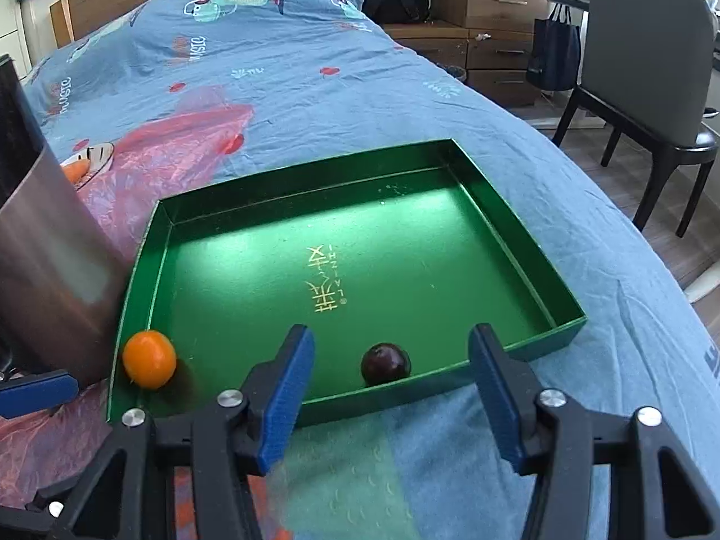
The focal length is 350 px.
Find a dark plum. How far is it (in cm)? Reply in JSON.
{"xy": [385, 363], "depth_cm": 17.8}
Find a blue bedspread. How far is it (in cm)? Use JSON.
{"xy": [300, 49], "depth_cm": 75.8}
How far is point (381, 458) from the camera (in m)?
0.161
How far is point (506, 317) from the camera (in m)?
0.221
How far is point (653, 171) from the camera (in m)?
0.705
